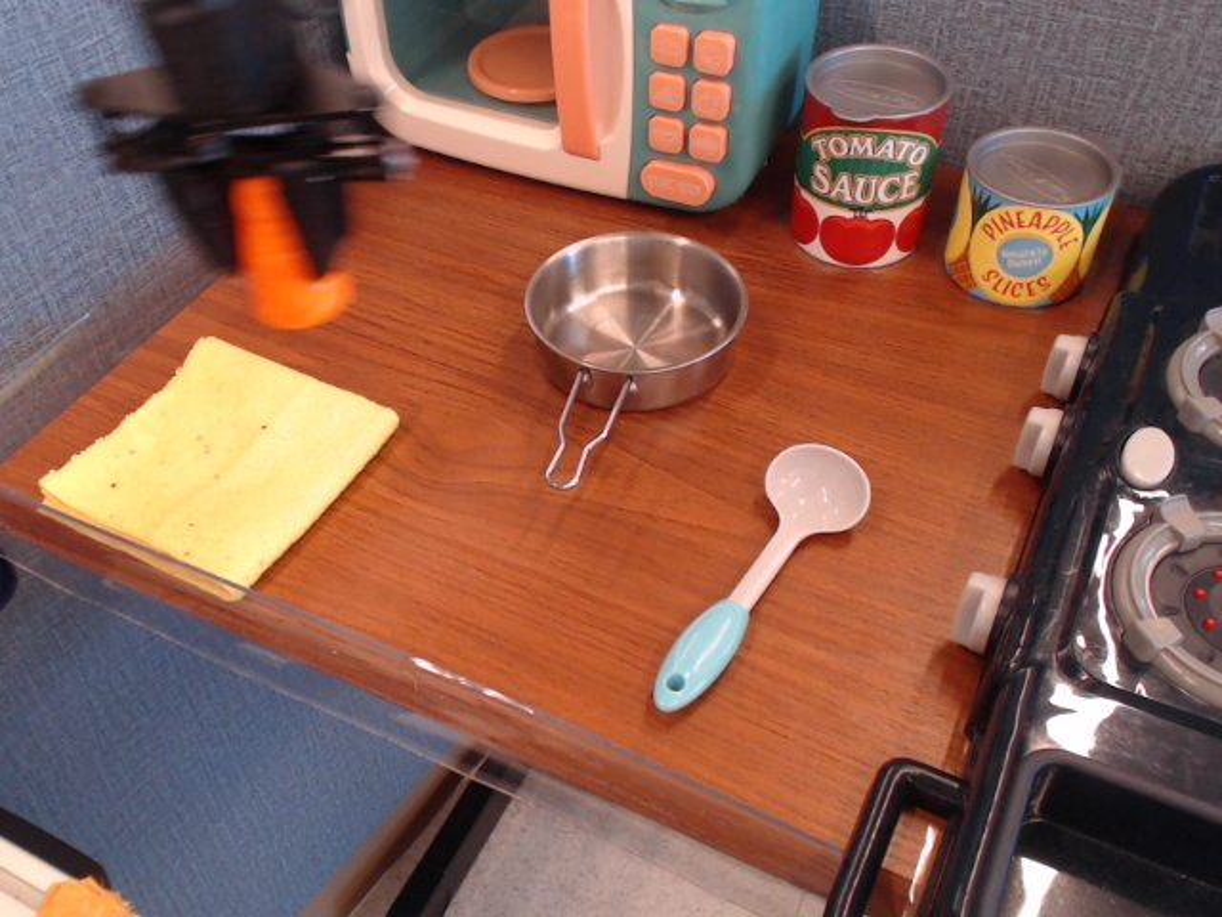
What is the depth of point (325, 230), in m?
0.372
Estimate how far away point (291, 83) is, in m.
0.354
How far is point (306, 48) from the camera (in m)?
0.365
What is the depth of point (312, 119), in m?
0.344
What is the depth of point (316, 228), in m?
0.372
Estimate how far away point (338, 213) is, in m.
0.367
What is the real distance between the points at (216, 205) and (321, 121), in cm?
5.6
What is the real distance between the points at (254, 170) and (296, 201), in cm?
2.0
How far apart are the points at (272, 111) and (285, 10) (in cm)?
3.2
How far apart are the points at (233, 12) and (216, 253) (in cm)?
9.3
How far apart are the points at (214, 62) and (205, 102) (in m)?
0.016
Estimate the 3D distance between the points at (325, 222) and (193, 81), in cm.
5.6
